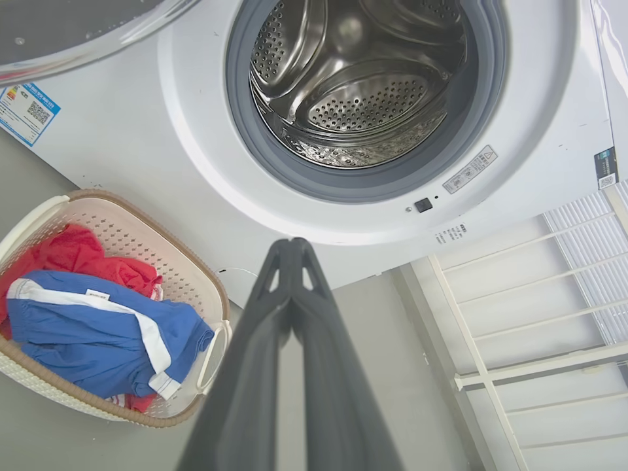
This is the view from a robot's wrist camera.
Q1. What's the camera's distance to the point at 533,273?
A) 31.1 inches
B) 68.1 inches
C) 149.0 inches
A1. B

Q2. For this image, determine the depth of the point at 96,271.
A) 29.5 inches
B) 17.5 inches
A2. B

Q3. the depth at the point at 165,221?
A) 21.7 inches
B) 63.6 inches
C) 31.1 inches
D) 44.5 inches
A3. A

Q4. I want to know how far the point at 488,285 is from the point at 538,392.
A) 39.3 inches
B) 13.7 inches
C) 23.2 inches
A4. C

Q5. Tell me the distance from the viewpoint to the point at 157,267.
A) 2.7 inches
B) 10.4 inches
C) 5.3 inches
D) 20.7 inches
A5. D

Q6. distance from camera to the point at 488,285?
A) 45.1 inches
B) 72.4 inches
A6. B

Q7. Is the point at 538,392 less than 120 inches away from where the picture was taken?
A) Yes
B) No
A7. A

